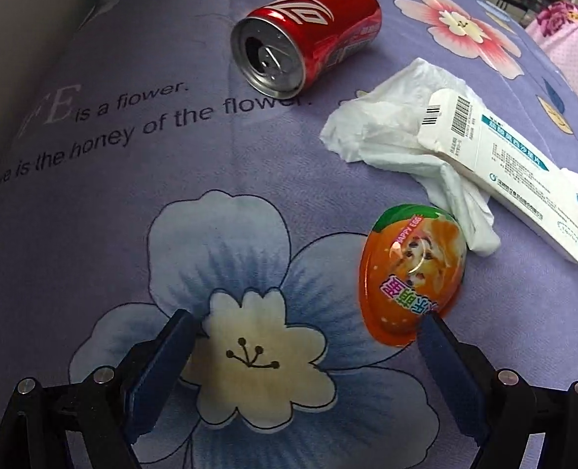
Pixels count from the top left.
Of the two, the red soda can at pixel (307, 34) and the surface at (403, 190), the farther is the surface at (403, 190).
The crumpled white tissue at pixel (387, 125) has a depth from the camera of 15.6 centimeters.
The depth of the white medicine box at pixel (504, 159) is 13.2 centimeters.
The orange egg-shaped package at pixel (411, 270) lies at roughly 11.3 centimeters from the camera.
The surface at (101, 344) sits 11.5 centimeters from the camera.
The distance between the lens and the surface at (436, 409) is 11.0 centimeters.
